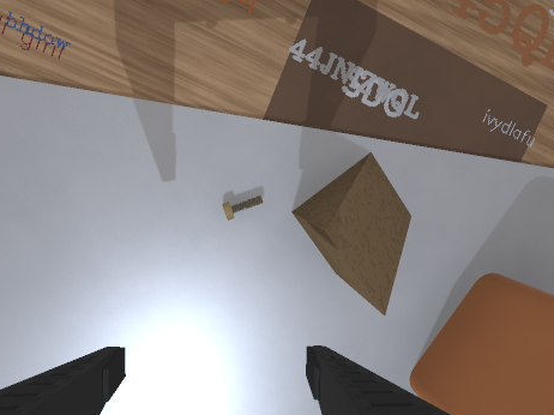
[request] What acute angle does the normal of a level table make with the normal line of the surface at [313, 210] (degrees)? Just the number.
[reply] 90
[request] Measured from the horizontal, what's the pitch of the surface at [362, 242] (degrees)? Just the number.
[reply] 45
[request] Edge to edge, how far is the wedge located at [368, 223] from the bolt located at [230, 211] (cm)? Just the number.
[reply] 1.8
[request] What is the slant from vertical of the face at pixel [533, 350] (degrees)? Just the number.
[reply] 0
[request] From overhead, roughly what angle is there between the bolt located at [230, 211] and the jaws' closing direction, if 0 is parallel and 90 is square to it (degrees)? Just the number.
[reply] 19
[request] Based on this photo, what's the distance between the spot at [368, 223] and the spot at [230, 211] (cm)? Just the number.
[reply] 6.8
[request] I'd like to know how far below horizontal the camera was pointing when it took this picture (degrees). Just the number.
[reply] 77
